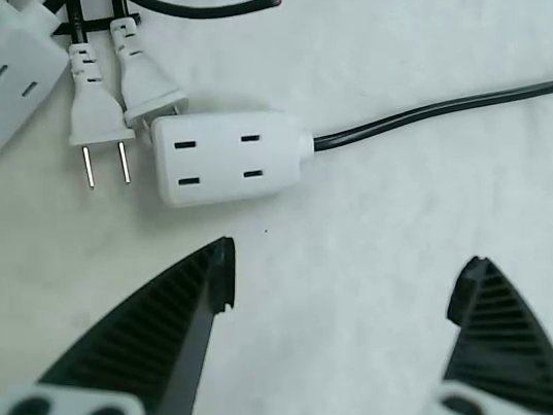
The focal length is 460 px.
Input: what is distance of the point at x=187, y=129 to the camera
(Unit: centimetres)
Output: 15.0 cm
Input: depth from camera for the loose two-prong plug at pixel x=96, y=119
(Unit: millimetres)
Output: 178 mm
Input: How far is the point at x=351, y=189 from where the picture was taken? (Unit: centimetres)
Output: 18.4 cm
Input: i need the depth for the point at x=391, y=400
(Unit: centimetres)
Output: 18.7 cm
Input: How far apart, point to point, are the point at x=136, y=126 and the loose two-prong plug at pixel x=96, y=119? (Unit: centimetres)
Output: 1.5 cm
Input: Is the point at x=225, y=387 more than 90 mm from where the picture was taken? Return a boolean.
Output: True
